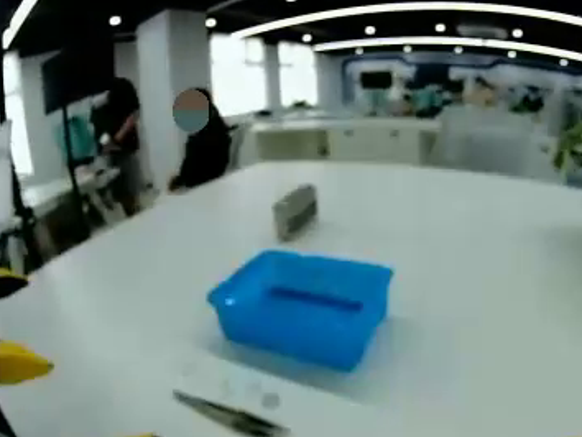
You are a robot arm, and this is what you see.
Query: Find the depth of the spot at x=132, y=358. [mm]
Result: 347 millimeters
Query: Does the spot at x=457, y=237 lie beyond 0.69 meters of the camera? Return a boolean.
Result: False
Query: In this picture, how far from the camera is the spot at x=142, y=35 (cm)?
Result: 340.9 centimeters
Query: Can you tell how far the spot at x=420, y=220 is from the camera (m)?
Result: 0.614 meters
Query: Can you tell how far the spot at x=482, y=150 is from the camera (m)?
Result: 1.420 meters
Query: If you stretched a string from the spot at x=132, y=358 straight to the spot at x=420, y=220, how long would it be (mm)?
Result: 527 millimeters
